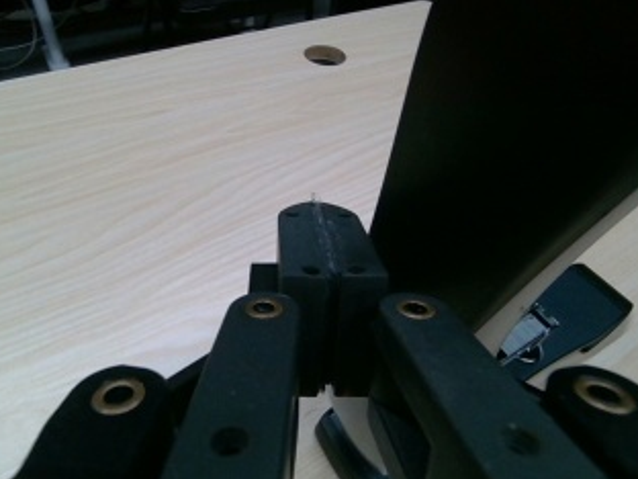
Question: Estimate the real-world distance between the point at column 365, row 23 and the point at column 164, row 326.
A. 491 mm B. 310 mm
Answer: A

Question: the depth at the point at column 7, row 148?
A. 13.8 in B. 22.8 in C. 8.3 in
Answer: A

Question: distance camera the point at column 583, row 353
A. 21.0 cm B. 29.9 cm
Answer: B

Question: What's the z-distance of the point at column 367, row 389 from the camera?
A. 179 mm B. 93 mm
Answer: B

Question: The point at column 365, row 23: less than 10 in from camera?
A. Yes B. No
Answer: B

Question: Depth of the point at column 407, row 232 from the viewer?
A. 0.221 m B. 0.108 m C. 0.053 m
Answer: B

